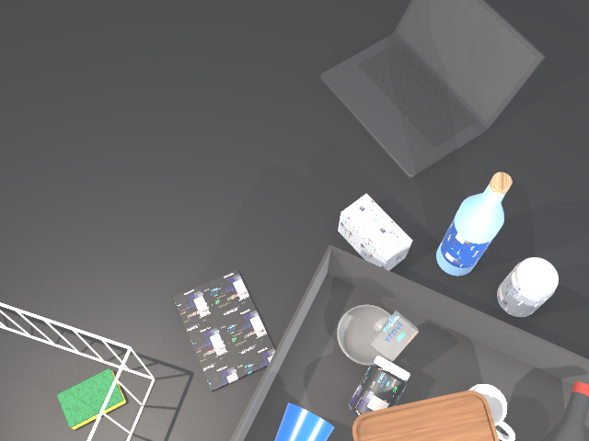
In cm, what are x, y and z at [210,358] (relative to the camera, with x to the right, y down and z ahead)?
(-15.0, 24.6, 117.3)

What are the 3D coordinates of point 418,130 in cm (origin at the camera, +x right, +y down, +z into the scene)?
(26.1, -19.1, 139.2)

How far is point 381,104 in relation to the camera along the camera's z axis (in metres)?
1.420

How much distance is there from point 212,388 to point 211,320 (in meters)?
0.123

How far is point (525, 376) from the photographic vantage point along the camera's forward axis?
1.174 m

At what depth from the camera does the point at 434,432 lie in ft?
3.411

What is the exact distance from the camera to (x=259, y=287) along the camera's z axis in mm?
1244

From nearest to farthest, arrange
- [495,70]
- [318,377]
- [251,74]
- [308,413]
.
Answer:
[308,413] → [318,377] → [495,70] → [251,74]

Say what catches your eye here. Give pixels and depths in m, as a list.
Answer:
- jar [527, 287]: 1.127 m
- bottle [473, 228]: 1.091 m
- sponge [90, 399]: 1.122 m

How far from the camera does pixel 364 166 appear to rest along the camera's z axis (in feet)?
4.476

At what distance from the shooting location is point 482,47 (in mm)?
1348

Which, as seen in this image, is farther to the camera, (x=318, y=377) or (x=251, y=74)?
(x=251, y=74)

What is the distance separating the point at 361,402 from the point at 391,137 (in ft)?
1.864

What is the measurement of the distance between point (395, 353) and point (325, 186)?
39.3 cm

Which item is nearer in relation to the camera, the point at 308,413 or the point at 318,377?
the point at 308,413

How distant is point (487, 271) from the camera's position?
1265 millimetres

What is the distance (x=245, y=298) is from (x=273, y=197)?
0.735 feet

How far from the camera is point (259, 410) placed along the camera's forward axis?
1141 mm
